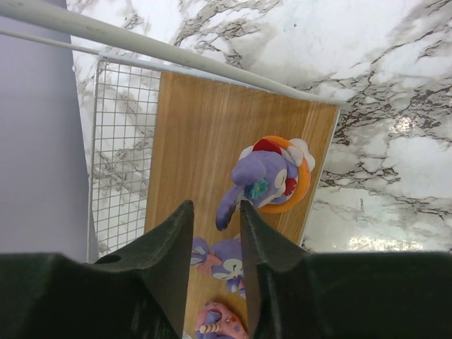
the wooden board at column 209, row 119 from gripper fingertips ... 13.7 cm
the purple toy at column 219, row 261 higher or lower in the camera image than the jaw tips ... lower
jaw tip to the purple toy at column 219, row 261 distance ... 8.1 cm
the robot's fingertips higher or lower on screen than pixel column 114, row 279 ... higher
